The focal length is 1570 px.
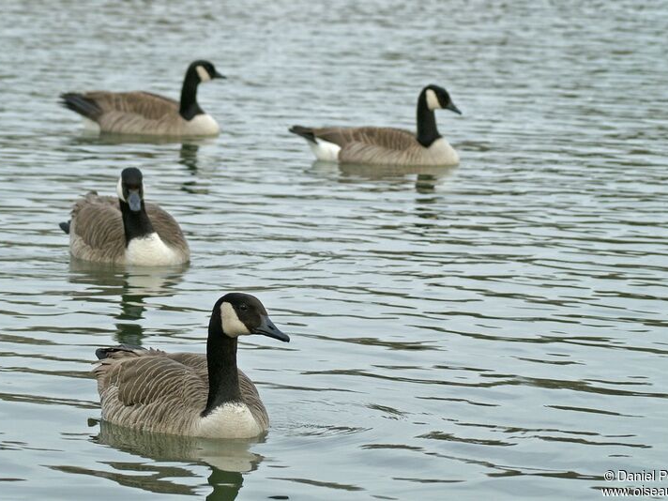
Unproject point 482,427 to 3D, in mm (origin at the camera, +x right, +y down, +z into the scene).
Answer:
(1097, 1305, 11587)

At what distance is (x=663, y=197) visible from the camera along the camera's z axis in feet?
72.1

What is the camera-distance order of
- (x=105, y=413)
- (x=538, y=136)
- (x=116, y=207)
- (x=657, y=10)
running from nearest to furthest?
(x=105, y=413)
(x=116, y=207)
(x=538, y=136)
(x=657, y=10)

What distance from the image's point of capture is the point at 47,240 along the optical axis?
18.8 metres

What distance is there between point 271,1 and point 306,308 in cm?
3591

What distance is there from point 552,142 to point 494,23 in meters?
18.4

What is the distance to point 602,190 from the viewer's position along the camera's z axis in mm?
22489

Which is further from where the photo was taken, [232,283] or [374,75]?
[374,75]

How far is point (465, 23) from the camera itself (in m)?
45.0

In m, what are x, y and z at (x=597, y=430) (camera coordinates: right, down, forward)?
(1.94, 1.32, 11.56)

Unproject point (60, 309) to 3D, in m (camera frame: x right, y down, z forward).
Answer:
(-2.65, 0.57, 15.22)

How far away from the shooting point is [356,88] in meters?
32.9

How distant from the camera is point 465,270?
17220mm

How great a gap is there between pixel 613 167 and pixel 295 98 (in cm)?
872

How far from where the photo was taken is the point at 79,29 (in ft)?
134

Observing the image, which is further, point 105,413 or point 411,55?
point 411,55

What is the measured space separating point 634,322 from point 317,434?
4.60 m

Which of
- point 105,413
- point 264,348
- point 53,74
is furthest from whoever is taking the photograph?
point 53,74

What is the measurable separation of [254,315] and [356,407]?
150cm

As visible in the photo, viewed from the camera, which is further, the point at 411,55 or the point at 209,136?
the point at 411,55

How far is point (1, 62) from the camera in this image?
3430cm

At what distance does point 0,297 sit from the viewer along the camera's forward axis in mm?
15551

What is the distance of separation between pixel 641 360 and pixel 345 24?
31.8 metres
